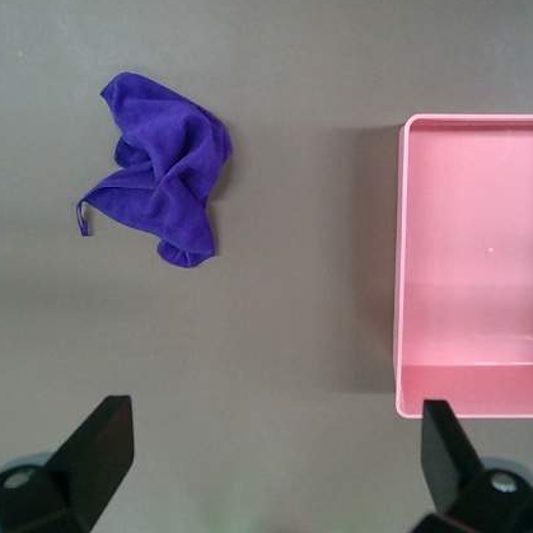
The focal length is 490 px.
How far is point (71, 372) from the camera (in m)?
0.644
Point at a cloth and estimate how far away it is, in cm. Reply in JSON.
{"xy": [174, 148], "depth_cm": 53.6}
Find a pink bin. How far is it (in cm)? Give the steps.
Position in the image: (524, 207)
Edge pixels: (527, 116), (527, 416)
Span in the image = 416 - 116 = 300 px
True span: about 33.2 cm
Distance from the camera = focal length * true span / span in the image = 490 * 33.2 / 300 = 54.2 cm
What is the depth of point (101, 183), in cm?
57.4
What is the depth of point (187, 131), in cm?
53.6
